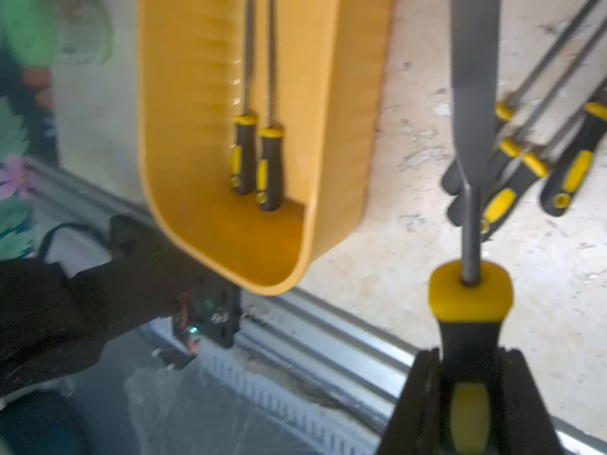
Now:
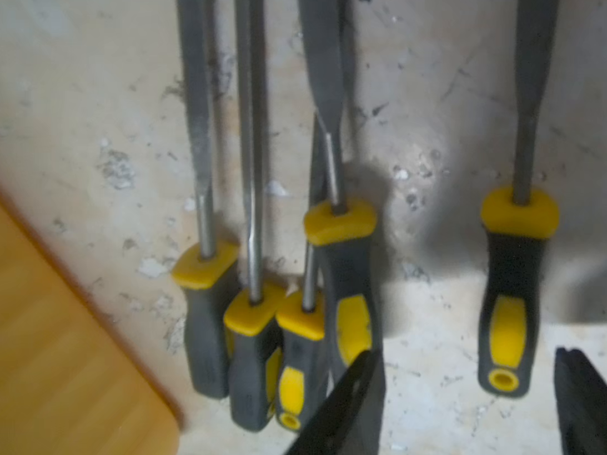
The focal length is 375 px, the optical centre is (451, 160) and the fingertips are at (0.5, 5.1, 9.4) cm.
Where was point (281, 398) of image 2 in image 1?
[486, 209]
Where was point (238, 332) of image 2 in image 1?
[502, 152]
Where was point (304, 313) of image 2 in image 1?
[538, 160]
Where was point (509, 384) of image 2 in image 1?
out of view
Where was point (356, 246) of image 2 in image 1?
[605, 127]
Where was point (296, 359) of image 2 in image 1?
[518, 185]
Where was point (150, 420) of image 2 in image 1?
[358, 200]
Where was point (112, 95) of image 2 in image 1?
[508, 16]
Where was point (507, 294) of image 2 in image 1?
out of view
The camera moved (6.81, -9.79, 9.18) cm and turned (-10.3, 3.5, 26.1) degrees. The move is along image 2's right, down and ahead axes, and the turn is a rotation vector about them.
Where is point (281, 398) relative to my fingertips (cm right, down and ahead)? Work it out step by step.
Same point in image 1: (486, 209)
Lens distortion: small
With the camera's turn undone = (486, 209) rotated by (10.3, -3.5, -26.1) degrees = (466, 128)
Shift in y = 128 - 398 = -270 px
Pixels from centre = 128 - 160 = -32 px
Depth = (focal length × move down - pixels from centre × move ahead) / shift = (375 × (-9.79) - (-32) × 9.18) / (-270) = (-3671.25 - (-293.76)) / (-270) = -3377.49 / (-270) = 12.5 cm
Right of the camera ≈ -5.7 cm
Down from the camera ≈ 7.4 cm
From the fingertips = (right, down, depth) - fingertips = (-5.7, 7.4, 12.5) - (0.5, 5.1, 9.4) = (-6.2, 2.3, 3.1) cm
Between the fingers? no
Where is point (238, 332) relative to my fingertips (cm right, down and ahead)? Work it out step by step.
Same point in image 1: (502, 152)
Lens distortion: small
With the camera's turn undone = (502, 152) rotated by (10.3, -3.5, -26.1) degrees = (456, 69)
Shift in y = 69 - 332 = -263 px
Pixels from centre = 69 - 160 = -91 px
Depth = (focal length × move down - pixels from centre × move ahead) / shift = (375 × (-9.79) - (-91) × 9.18) / (-263) = (-3671.25 - (-835.38)) / (-263) = -2835.87 / (-263) = 10.8 cm
Right of the camera ≈ -6.2 cm
Down from the camera ≈ 4.6 cm
From the fingertips = (right, down, depth) - fingertips = (-6.2, 4.6, 10.8) - (0.5, 5.1, 9.4) = (-6.7, -0.5, 1.4) cm
Between the fingers? no
